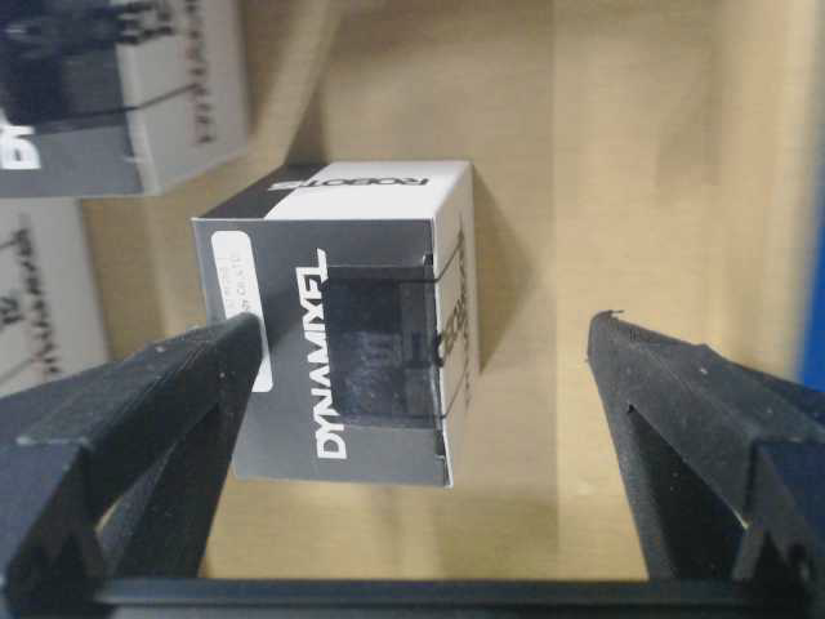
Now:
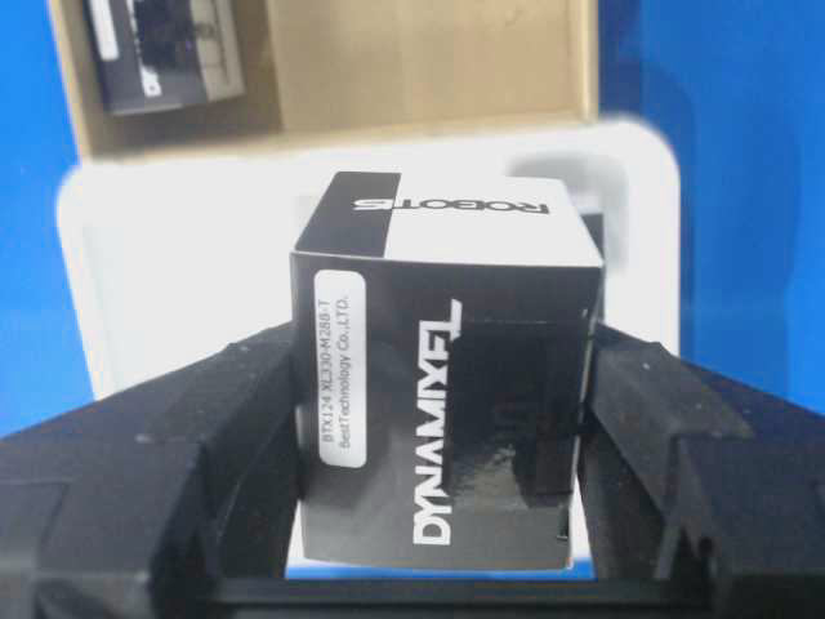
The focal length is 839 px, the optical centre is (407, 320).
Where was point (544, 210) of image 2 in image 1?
moved
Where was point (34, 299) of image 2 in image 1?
out of view
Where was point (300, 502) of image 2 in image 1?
moved
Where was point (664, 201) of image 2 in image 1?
out of view
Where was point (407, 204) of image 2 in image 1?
moved
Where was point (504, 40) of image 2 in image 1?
[569, 545]
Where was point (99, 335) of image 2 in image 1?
out of view
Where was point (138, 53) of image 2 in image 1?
out of view
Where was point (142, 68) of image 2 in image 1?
out of view
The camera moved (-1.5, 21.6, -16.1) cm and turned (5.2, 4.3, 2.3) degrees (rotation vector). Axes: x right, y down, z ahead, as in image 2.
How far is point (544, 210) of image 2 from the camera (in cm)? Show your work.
Same point in image 1: it moved, so can't triangulate
Estimated depth ~ 14.5 cm
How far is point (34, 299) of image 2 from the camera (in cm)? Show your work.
Same point in image 1: out of view, so can't triangulate
Estimated depth ~ 46.1 cm
